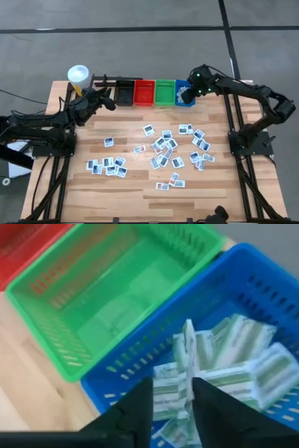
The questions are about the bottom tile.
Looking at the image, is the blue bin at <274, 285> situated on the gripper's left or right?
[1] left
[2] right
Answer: 2
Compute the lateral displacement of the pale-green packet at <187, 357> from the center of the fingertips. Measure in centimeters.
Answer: 1.7 centimeters to the right
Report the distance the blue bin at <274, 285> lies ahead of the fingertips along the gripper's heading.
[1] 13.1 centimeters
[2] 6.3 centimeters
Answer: 2
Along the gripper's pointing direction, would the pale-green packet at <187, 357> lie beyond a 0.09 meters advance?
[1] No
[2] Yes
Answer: 1
